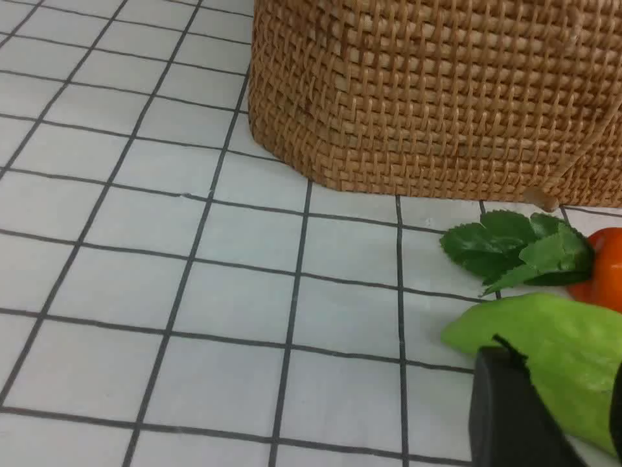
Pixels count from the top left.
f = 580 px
As for the point at (61, 219) and the point at (107, 331), the farther away is the point at (61, 219).
Between the point at (282, 168) and the cucumber at (525, 331), the one that comes first in depth is the cucumber at (525, 331).
The point at (316, 434) has a depth from the camera of 21.1 centimeters.
The distance from the camera to the point at (52, 241) is 25.9 centimeters.
The picture puts the point at (139, 402) at a depth of 21.2 centimeters.
